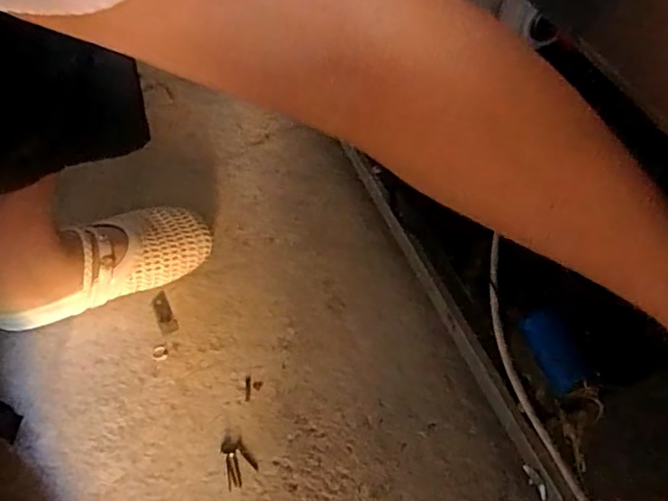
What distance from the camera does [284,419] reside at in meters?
0.592

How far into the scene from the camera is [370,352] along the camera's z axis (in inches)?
24.93

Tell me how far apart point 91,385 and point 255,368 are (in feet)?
0.562

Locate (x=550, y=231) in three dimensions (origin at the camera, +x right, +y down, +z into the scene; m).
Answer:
(0.095, -0.008, 0.248)

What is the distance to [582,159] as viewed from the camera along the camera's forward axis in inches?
9.15

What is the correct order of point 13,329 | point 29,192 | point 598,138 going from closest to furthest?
point 598,138 < point 29,192 < point 13,329

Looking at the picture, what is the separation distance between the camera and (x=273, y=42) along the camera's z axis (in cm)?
20.0

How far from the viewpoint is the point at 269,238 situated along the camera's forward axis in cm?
72.5

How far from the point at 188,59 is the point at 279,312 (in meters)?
0.480

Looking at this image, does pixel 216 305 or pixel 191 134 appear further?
pixel 191 134

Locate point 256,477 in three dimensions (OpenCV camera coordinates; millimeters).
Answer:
(-75, 221, 561)

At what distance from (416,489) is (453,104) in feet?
1.468

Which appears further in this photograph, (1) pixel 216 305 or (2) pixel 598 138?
(1) pixel 216 305

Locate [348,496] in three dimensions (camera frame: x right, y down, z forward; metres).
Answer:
(0.014, 0.238, 0.554)

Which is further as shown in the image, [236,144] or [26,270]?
[236,144]

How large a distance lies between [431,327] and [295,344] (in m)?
0.155

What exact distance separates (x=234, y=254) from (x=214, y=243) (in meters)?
0.029

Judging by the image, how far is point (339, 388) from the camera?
611 mm

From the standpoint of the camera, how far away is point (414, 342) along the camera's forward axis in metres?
0.638

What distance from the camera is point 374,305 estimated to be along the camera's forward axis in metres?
0.669

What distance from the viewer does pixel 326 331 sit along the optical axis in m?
0.649

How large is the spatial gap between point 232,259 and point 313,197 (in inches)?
5.57

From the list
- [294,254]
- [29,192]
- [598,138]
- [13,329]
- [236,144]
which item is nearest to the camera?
[598,138]
